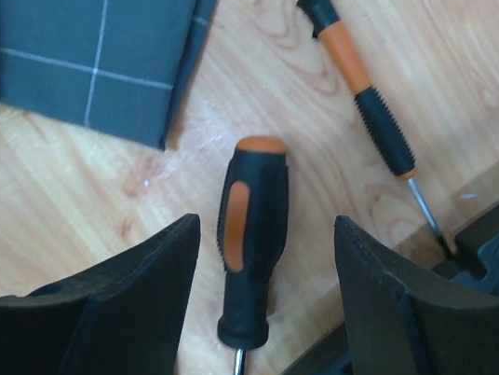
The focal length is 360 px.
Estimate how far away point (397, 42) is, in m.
0.172
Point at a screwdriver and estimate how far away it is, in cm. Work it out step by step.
Pixel: (316, 4)
Edge pixels: (366, 129), (393, 115)
Size in pixels = sqrt((393 - 366)**2 + (129 - 115)**2) = 30 px
Real size ~ 1.3 cm
Distance = focal length * real size / size in pixels = 360 * 1.3 / 30 = 15.6 cm
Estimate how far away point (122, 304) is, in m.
0.077
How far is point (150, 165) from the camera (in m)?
0.182
